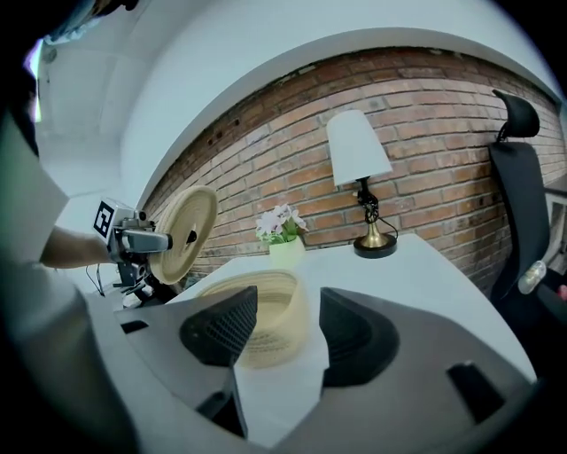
(1) Say the depth of the spot at (211,221). Give it in m.
Solution: 0.290
(2) From the lid at pixel (183,233), how far is the spot at (266,113) (m)?
Solution: 0.544
(3) How distant is the spot at (211,221) from the spot at (249,217) (m)?
Solution: 0.323
(4) Where along the depth axis is the spot at (379,276), counting from the camera (m)?
Solution: 0.250
(5) How far does the camera sit from the lid at pixel (183,233) (m)?
Solution: 0.228
